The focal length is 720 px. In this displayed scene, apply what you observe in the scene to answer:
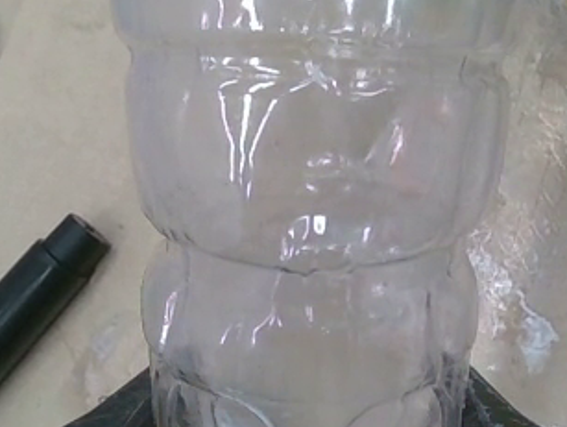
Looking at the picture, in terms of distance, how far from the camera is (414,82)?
0.084 meters

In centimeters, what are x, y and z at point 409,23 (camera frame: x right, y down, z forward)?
(1.4, -2.2, 8.2)

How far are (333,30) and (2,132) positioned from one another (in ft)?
1.320

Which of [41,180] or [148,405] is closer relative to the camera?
[148,405]

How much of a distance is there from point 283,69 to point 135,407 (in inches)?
2.35

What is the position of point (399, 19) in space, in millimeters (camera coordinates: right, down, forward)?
(13, -22, 82)

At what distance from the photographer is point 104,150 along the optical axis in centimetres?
40.9

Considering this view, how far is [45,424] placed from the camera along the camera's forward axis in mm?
367

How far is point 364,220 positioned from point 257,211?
13mm

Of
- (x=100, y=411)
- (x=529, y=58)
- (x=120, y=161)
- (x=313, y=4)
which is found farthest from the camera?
(x=120, y=161)

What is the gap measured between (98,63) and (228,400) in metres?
0.371

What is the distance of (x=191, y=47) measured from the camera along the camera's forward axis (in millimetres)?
84

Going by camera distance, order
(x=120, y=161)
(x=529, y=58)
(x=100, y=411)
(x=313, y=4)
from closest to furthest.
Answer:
1. (x=313, y=4)
2. (x=100, y=411)
3. (x=529, y=58)
4. (x=120, y=161)

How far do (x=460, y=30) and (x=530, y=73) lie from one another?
0.260m

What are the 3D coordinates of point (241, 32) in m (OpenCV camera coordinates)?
(-0.005, -0.020, 0.082)

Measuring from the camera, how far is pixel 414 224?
8.7cm

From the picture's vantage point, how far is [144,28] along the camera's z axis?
0.087 metres

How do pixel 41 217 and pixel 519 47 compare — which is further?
pixel 41 217

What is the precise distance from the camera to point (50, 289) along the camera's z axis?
14.41 inches

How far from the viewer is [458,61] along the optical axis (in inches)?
3.38

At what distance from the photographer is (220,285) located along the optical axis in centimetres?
8.9

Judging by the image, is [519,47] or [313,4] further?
[519,47]

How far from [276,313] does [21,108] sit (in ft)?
1.298
